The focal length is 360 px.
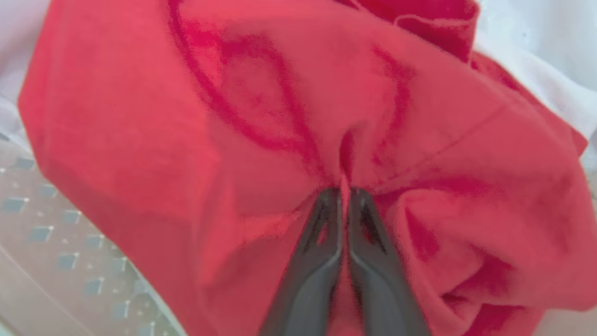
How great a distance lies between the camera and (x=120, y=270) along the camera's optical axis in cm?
13.2

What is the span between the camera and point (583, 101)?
140 mm

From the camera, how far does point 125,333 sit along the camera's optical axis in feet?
0.394

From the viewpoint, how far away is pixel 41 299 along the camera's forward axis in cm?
10.8

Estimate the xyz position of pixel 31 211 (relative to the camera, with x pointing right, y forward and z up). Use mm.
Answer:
(-86, 121, -14)

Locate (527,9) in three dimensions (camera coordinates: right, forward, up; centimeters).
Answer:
(10.5, 15.3, 7.3)

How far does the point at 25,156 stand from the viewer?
129mm

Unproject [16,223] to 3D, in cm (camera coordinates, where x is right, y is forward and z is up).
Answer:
(-8.7, 11.5, -1.7)

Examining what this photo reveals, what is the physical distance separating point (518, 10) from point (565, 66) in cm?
3.3

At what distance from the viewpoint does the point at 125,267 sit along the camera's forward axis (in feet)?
0.440

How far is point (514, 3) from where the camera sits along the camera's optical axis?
154 millimetres

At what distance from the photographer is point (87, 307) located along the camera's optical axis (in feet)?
0.383

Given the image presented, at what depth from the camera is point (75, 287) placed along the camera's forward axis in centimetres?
11.8
